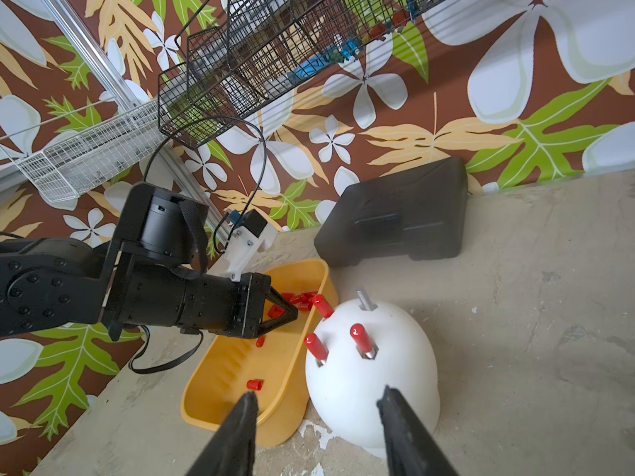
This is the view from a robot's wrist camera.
### If the end effector travels 36 millimetres straight along where it's pointed, does it stop short of the white ball at pixel x=348, y=384? (Y/N)
Y

### Does the ray from the fingers go within 50 millimetres of the white ball at pixel x=348, y=384? (Y/N)
N

### Distance, please: fingertips to the yellow tray at pixel x=234, y=361. Use millimetres. Reply in plain English.
Measured at the fingertips, my distance to the yellow tray at pixel x=234, y=361 is 368 millimetres.

